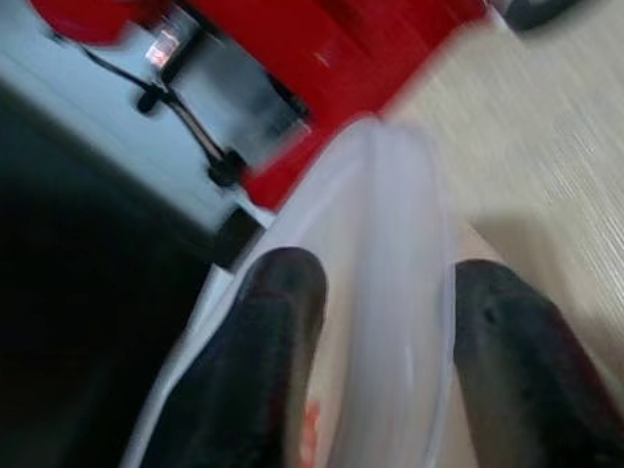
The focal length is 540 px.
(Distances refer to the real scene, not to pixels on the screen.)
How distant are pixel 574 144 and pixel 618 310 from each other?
0.09 meters

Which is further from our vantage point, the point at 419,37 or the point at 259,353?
the point at 419,37

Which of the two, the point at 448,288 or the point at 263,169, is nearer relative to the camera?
the point at 448,288

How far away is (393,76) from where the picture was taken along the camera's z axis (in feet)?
1.24

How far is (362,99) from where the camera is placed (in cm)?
39.3

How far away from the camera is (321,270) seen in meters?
0.10

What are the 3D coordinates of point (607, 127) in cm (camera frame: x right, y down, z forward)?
(12.2, -4.4, 21.2)

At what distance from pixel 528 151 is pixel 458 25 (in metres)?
0.17

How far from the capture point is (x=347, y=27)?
0.38m

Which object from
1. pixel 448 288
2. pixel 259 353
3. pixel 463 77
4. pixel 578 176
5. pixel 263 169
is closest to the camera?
pixel 259 353

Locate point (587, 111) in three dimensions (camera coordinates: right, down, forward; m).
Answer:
(0.122, -0.054, 0.228)

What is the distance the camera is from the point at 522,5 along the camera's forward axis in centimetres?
32.0

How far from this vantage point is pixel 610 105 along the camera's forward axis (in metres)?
0.22

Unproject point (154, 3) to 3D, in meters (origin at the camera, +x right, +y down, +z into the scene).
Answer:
(-0.111, -0.163, 0.381)

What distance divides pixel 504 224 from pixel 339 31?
21.6cm

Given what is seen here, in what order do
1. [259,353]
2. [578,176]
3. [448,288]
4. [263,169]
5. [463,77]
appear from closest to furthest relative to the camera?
[259,353] < [448,288] < [578,176] < [463,77] < [263,169]

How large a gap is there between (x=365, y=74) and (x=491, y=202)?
180 millimetres

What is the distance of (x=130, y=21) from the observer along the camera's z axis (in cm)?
39.2

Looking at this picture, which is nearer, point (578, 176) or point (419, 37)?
point (578, 176)

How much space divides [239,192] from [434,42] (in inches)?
10.21

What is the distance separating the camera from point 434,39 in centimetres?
36.8

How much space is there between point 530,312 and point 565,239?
133 millimetres

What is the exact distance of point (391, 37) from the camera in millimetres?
366
